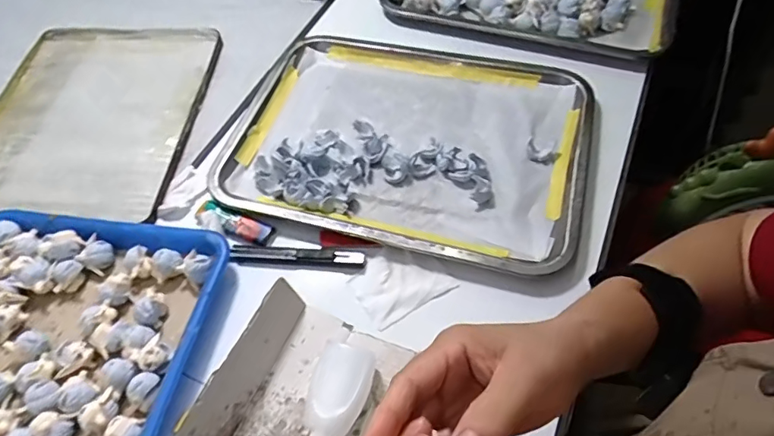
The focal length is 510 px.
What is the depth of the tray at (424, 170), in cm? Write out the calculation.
Endpoints: (218, 155), (582, 216)
Physical size: about 37.5 cm
Apparent size = sqrt((582 - 218)^2 + (216 - 155)^2) = 369 px
Depth = focal length * physical size / apparent size = 510 * 37.5 / 369 = 51.8 cm
